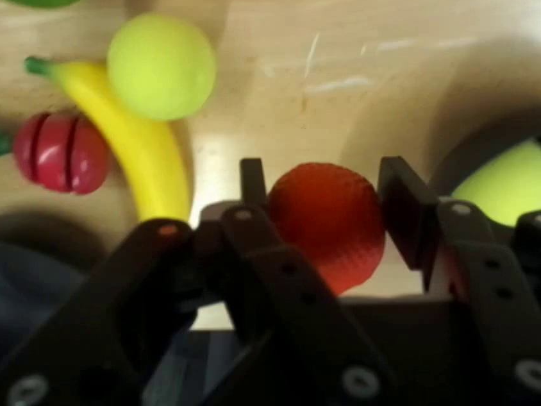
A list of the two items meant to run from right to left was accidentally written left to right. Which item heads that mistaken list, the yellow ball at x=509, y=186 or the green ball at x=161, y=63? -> The green ball.
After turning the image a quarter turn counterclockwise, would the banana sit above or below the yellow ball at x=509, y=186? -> Below.
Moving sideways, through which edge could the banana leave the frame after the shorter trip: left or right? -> Left.
